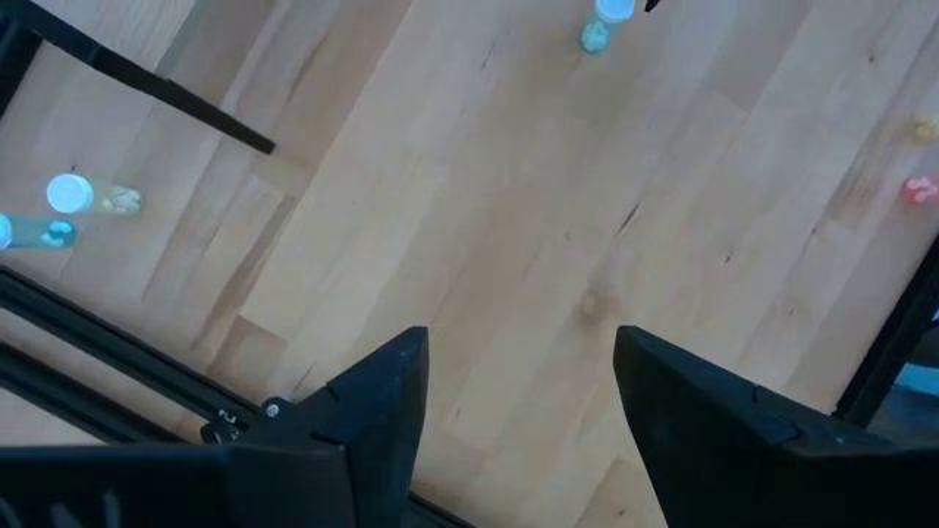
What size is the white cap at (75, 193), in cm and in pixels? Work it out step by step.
Real size ~ 2.9 cm
Edges: (47, 193), (93, 193)
Size in the image = 93 - 47 = 46 px
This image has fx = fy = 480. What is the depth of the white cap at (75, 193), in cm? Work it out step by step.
Distance = focal length * real size / size in the image = 480 * 2.9 / 46 = 30.3 cm
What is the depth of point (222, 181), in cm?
38.4
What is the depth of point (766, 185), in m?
0.389
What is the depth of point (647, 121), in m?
0.386
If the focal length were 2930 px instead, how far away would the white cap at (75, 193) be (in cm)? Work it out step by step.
Distance = focal length * real size / size in the image = 2930 * 2.9 / 46 = 184.7 cm
